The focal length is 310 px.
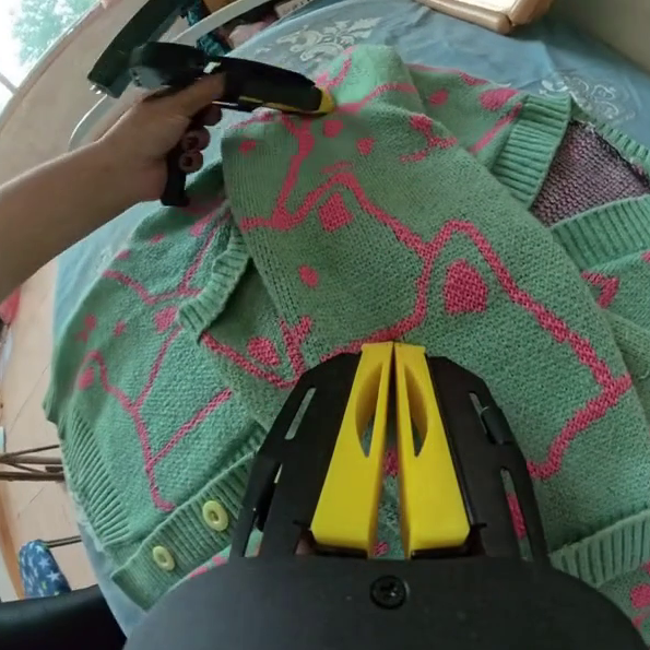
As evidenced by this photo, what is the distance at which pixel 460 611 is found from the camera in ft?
0.109

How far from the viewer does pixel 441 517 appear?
0.182 feet

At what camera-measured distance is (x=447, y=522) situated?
0.178 ft

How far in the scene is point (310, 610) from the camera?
3.8cm

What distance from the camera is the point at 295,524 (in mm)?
60

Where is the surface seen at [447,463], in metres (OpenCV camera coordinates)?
(0.030, 0.035, 0.067)

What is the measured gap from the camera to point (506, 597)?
33 mm

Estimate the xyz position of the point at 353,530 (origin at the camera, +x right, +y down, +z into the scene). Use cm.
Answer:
(0.4, 4.4, 5.7)

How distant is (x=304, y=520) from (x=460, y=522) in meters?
0.035

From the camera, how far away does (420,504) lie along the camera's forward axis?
0.059 metres

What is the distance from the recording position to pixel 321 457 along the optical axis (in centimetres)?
7.5

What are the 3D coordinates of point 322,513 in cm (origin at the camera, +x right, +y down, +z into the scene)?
(-0.2, 4.2, 6.1)

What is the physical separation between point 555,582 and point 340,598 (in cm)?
4.1

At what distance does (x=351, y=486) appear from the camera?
6.6 cm
